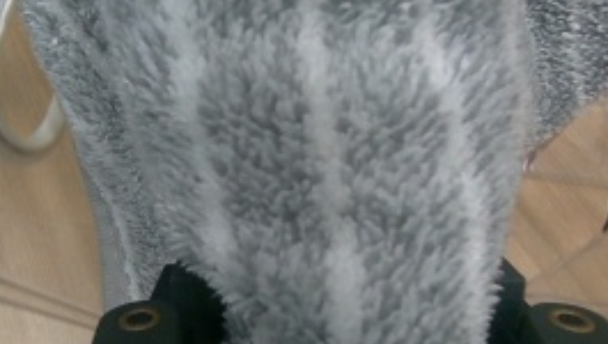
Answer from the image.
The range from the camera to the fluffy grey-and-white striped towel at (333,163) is 7.0 centimetres.
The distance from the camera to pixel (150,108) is 7.4 centimetres.
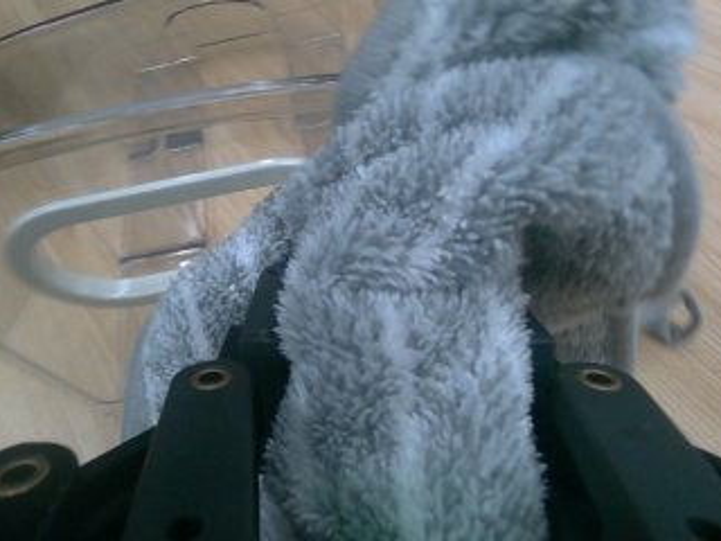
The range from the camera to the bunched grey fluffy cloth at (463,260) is 7.6 centimetres.
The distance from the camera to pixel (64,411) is 20.7 centimetres.
